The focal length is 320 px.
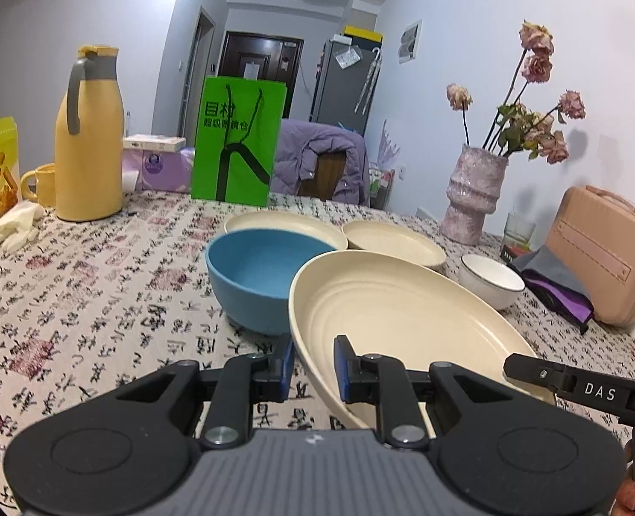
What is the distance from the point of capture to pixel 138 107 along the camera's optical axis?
7.657ft

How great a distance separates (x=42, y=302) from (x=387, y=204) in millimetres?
2241

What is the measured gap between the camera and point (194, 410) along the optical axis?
80 millimetres

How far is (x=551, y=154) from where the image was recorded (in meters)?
0.548

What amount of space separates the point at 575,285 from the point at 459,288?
1.504ft

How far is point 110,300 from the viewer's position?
30.6 centimetres

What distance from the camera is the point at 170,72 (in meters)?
2.510

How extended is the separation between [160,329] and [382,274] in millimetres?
222

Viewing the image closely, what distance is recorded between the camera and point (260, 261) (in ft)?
1.249

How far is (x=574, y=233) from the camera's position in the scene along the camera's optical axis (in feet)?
1.901

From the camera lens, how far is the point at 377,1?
2850 mm

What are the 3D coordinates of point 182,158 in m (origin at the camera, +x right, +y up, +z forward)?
(-0.305, 0.226, 0.654)

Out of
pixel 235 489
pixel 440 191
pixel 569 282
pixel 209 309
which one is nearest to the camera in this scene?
pixel 235 489

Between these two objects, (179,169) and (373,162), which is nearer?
(179,169)

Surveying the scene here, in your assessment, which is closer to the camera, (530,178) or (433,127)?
(530,178)

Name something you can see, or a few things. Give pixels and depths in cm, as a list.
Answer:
- blue bowl [262, 274]: 37.8 cm

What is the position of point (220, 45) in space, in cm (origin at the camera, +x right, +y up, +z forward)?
(-149.3, 331.6, 399.7)

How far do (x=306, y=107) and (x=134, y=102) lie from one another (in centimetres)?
294.3
